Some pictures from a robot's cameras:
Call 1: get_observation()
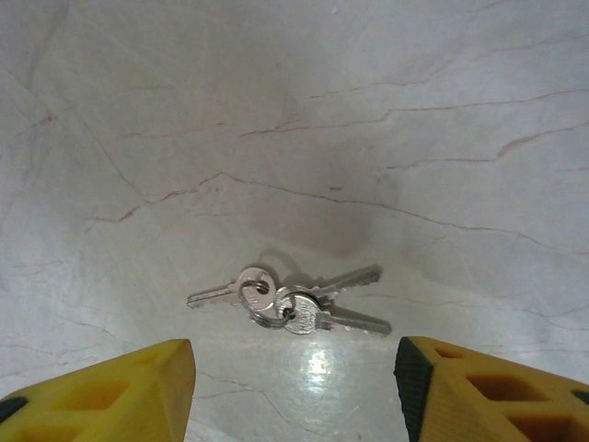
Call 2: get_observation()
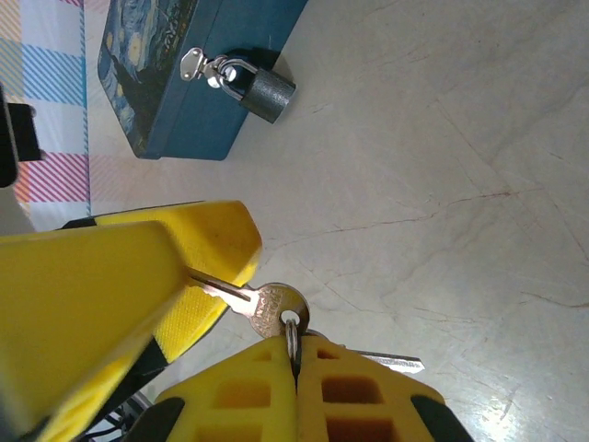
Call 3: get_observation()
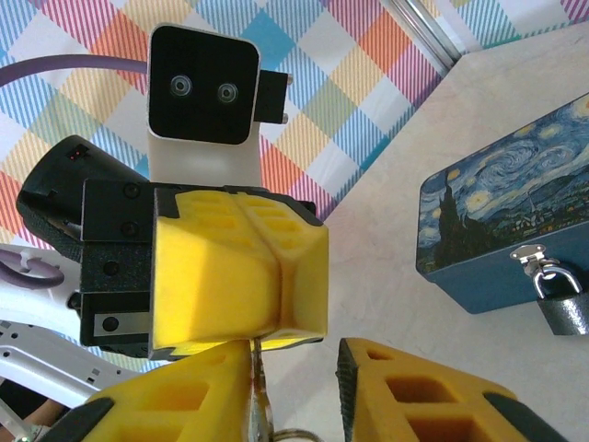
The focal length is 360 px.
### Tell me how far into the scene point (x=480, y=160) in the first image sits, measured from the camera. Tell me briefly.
About 0.106 metres.

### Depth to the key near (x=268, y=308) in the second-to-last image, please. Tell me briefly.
About 0.095 metres.

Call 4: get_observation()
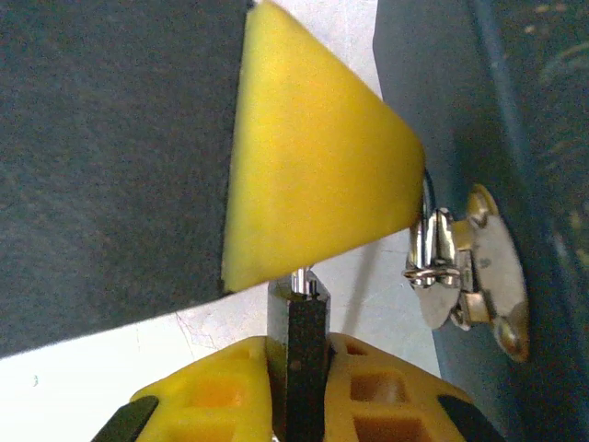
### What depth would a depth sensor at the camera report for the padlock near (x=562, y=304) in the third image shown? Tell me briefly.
Its depth is about 0.250 metres.

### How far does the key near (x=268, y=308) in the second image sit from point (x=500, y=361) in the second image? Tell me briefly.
roughly 0.134 metres

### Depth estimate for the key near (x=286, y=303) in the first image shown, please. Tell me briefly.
Close to 0.133 metres.

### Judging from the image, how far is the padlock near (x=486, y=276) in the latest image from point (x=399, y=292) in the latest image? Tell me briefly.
Best guess: 0.071 metres.

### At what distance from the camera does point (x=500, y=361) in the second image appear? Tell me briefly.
Roughly 0.167 metres from the viewpoint.

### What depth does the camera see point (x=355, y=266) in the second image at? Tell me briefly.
Estimated at 0.224 metres.

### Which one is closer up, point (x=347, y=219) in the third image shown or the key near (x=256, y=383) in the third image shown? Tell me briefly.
I'd say the key near (x=256, y=383) in the third image shown.

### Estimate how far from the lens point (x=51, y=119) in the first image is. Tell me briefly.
About 0.151 metres from the camera.

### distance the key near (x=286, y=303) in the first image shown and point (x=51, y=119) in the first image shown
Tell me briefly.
Somewhere around 0.125 metres.

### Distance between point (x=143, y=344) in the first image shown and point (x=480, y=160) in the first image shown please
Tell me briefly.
Somewhere around 0.148 metres.

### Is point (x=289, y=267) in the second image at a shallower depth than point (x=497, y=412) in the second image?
no

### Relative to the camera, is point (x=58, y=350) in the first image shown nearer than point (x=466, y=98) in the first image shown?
no

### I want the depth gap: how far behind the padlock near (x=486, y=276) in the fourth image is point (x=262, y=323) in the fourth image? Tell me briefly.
That's about 0.079 metres.

